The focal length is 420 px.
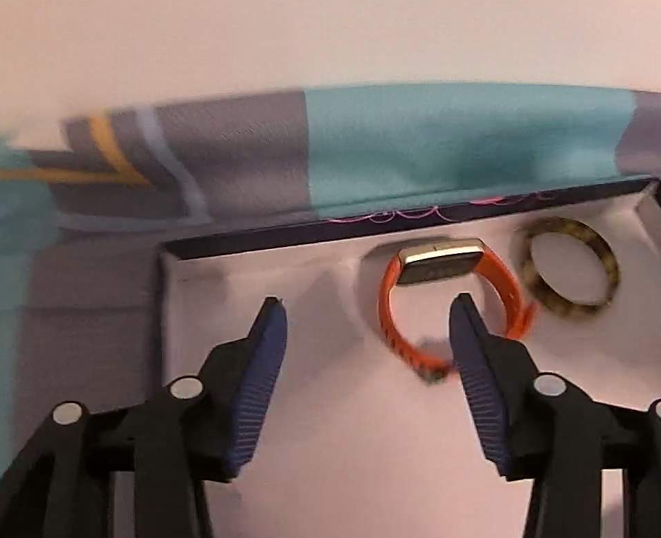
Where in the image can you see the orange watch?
(449, 296)

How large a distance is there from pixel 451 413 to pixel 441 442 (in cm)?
1.4

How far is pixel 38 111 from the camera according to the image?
188 mm

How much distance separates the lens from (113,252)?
0.666 ft

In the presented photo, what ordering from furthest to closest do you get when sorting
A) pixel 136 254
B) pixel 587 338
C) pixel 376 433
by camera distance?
1. pixel 136 254
2. pixel 587 338
3. pixel 376 433

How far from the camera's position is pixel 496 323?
0.188 meters

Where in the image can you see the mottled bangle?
[570, 267]

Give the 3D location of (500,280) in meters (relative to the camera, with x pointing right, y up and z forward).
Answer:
(0.078, -0.007, 0.184)

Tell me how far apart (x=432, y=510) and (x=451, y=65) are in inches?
8.96

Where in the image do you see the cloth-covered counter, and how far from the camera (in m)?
(433, 138), 0.232 m

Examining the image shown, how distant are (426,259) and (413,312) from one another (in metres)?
0.026

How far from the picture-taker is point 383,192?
25.3 centimetres

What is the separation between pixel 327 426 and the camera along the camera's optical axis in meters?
0.164

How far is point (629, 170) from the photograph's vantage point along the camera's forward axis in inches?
10.92

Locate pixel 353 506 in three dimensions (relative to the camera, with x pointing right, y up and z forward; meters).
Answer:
(0.007, -0.094, 0.148)

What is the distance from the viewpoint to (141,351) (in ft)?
0.583

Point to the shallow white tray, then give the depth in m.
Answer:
(341, 476), 0.154 m

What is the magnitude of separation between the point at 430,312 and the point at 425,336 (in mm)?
12

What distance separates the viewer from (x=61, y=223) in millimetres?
218

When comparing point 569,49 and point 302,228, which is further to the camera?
point 569,49

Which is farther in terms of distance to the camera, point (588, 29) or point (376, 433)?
point (588, 29)
